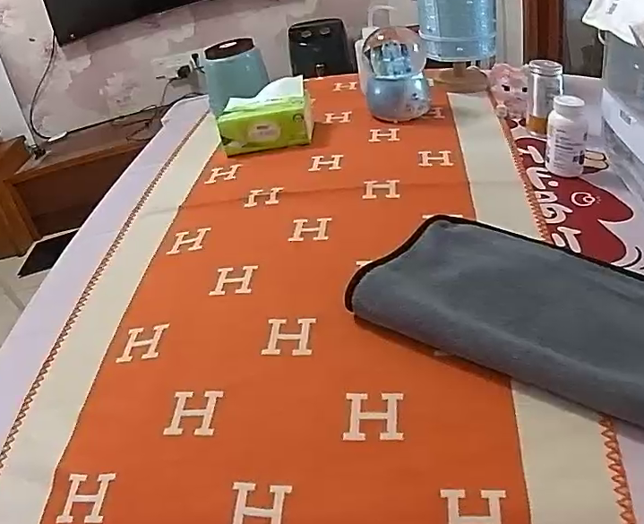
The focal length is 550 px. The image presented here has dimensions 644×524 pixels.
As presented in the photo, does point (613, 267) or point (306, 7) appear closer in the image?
point (613, 267)

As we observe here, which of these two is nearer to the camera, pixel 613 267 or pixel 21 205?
pixel 613 267

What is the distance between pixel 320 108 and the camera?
37.63 inches

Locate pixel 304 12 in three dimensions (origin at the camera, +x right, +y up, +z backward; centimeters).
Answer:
(-8.1, 108.9, -220.1)

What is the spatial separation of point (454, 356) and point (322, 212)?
27.8 centimetres

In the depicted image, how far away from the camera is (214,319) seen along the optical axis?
0.53 m

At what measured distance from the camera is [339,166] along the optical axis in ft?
2.47

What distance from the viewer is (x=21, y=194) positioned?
93.67 inches

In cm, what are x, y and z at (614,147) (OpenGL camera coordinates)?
(39.1, 18.0, -67.2)

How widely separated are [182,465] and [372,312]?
202mm

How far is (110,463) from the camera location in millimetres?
403

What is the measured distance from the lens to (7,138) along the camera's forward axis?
8.254 ft

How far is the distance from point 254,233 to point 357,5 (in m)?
1.87

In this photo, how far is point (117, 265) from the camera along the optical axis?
0.65m

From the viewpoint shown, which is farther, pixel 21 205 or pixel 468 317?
pixel 21 205

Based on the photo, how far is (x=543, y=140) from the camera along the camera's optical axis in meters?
0.76

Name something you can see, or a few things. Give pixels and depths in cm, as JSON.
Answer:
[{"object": "runner", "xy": [310, 475], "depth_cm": 36.6}]

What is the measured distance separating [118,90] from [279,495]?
252.5cm
